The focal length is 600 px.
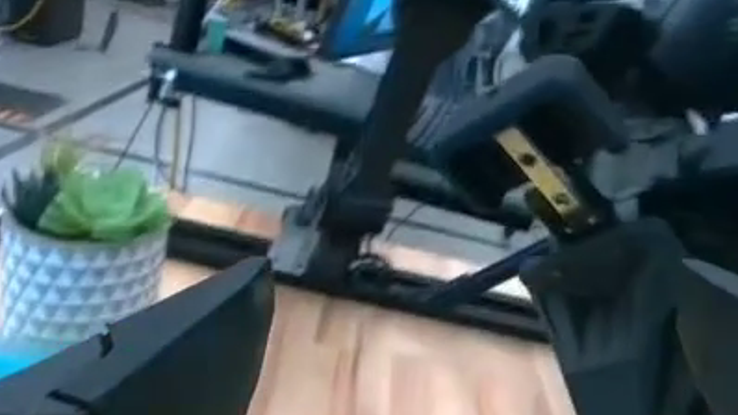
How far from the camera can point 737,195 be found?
0.203 meters

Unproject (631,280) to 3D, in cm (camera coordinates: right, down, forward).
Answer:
(8.8, 2.4, 19.4)

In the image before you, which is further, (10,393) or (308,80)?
(308,80)

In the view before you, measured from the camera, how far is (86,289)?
20.32 inches

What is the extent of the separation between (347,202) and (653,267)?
0.505 metres

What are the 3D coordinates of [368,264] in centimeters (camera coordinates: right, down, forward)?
(0.1, 7.1, 77.1)

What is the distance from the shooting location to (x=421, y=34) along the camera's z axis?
550 millimetres

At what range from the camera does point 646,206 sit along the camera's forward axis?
0.665 ft

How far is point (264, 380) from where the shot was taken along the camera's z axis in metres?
0.591

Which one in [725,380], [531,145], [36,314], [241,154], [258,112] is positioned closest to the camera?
[725,380]

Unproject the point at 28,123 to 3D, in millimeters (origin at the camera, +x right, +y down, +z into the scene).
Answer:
(-1608, -405, 2966)

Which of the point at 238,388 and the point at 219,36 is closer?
the point at 238,388

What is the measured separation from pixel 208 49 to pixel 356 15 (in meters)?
0.313

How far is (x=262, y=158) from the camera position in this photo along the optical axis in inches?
129.51

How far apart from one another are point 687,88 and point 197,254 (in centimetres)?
61.3

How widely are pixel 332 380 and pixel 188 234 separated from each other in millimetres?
292

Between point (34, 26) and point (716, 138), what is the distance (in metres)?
4.422

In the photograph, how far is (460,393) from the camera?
2.081ft

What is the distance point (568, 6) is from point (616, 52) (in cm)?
4.0

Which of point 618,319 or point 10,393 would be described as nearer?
point 10,393

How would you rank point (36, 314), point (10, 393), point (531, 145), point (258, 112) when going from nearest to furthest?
point (10, 393) < point (531, 145) < point (36, 314) < point (258, 112)

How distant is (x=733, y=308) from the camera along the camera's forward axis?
8.4cm

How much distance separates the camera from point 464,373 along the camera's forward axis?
0.669m
